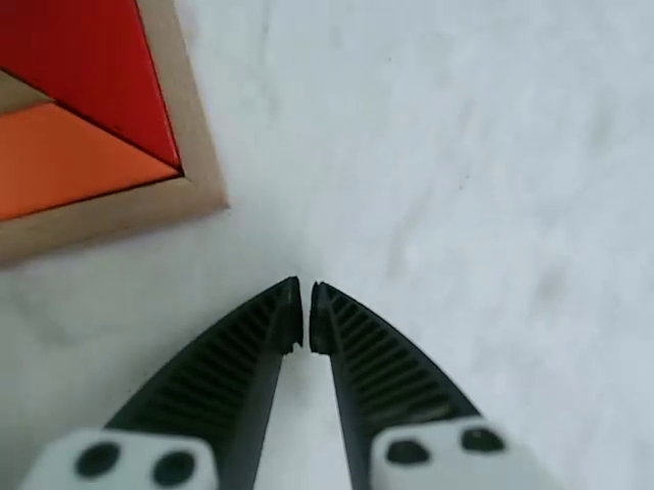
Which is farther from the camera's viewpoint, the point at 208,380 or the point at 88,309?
the point at 88,309

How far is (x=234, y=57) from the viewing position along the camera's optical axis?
0.143 meters

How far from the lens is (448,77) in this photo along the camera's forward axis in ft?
0.482

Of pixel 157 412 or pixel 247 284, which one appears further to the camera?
pixel 247 284

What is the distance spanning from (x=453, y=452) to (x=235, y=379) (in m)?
0.045

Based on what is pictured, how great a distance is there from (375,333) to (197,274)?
0.059 meters

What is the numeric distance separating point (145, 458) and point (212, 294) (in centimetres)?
6.6

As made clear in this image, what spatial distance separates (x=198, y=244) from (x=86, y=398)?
5.4cm

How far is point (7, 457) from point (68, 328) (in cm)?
3.8

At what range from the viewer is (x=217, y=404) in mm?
89

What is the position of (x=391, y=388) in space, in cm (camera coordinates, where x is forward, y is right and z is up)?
(9.3, 1.1, -2.9)

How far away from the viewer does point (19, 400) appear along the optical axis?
0.426 ft

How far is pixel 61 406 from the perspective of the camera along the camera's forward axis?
0.131m

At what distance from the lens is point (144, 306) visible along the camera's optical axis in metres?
0.135

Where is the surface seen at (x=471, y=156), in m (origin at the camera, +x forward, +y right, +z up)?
(0.146, 0.042, 0.028)

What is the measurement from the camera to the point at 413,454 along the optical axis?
0.077m

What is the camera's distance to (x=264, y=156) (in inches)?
5.56

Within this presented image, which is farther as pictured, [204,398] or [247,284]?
[247,284]

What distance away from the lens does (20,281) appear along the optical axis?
0.132 meters

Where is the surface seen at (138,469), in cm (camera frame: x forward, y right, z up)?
(7.2, -3.1, -3.5)
